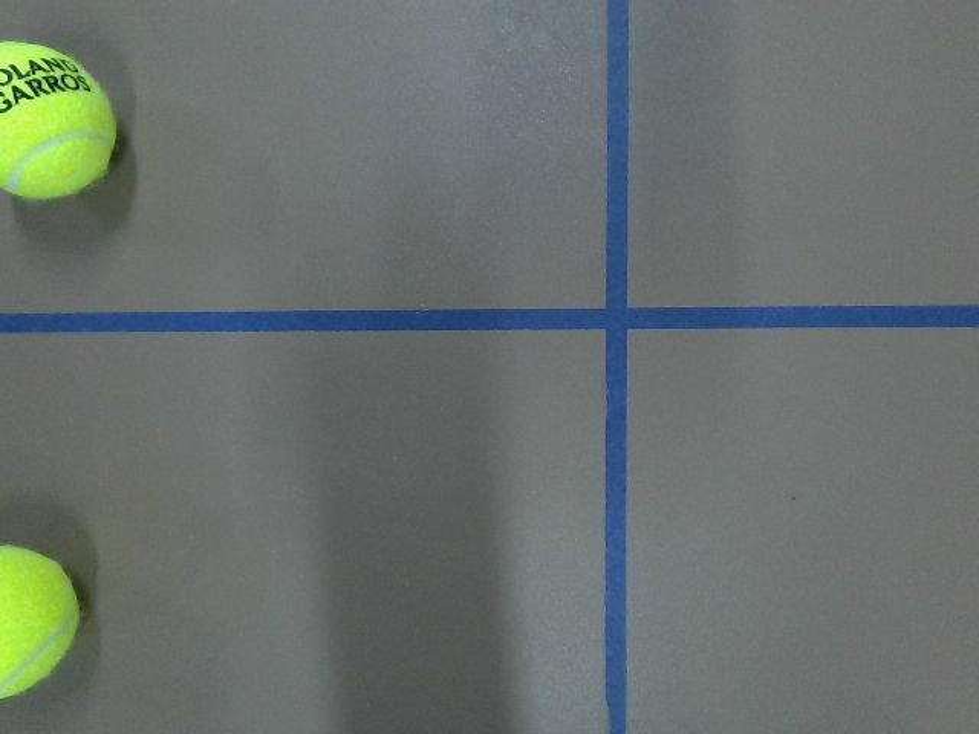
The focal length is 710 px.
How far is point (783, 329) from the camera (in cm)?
32.9
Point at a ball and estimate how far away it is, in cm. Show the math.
Pixel: (55, 110)
Edges: (58, 51), (58, 198)
Size in the image = 198 - 51 = 147 px
Actual size: about 6.4 cm
Depth = focal length * actual size / size in the image = 710 * 6.4 / 147 = 30.9 cm
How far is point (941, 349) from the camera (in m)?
0.323
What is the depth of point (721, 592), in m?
0.332
